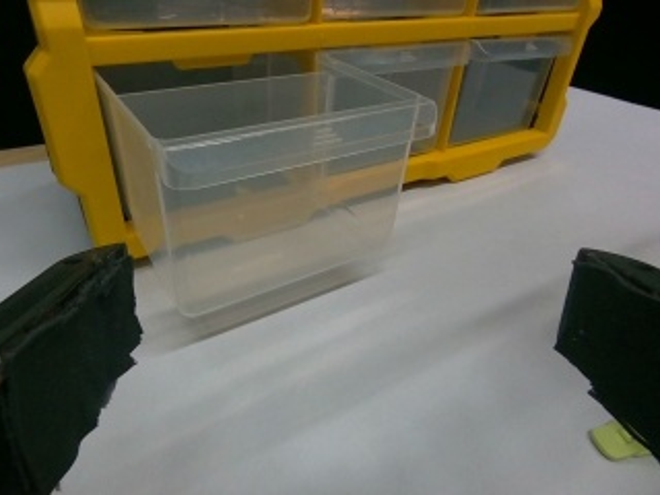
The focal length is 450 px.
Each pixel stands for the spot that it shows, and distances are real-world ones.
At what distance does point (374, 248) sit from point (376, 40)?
12.6 cm

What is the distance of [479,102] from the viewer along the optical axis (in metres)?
0.356

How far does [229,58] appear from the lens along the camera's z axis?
226 millimetres

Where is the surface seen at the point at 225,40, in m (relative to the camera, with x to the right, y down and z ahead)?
(-0.051, -0.102, 0.217)

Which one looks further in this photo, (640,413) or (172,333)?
(172,333)

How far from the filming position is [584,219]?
333 mm

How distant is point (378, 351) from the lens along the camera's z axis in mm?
211

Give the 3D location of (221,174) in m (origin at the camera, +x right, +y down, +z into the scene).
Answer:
(-0.036, -0.024, 0.148)

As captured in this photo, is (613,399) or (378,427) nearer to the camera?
(613,399)

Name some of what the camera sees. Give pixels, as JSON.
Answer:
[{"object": "clear plastic drawer", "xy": [267, 194]}]

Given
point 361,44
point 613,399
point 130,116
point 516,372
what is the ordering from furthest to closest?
point 361,44, point 516,372, point 130,116, point 613,399

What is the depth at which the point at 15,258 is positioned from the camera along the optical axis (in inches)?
9.75

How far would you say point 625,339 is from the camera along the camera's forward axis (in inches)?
2.94

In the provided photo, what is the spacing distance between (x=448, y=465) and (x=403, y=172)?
127 mm

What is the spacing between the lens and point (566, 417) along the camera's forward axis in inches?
7.44

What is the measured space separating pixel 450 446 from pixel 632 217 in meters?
0.261

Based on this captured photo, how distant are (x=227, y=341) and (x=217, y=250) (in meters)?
0.052

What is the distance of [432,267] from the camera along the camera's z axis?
0.270m
